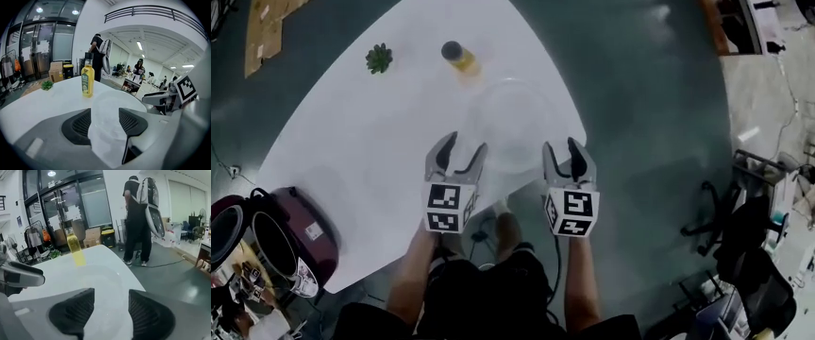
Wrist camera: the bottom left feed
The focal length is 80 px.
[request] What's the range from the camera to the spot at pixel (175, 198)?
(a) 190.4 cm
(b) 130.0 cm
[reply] a
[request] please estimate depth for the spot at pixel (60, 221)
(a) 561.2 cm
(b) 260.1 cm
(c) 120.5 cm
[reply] b
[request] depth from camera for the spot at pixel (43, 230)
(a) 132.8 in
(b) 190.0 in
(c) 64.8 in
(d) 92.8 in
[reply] d
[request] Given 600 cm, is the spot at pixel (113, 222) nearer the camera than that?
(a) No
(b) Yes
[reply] b
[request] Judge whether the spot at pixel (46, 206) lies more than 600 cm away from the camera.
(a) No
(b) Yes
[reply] a
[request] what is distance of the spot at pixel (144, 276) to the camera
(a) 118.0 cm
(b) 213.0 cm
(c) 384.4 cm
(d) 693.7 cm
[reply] a
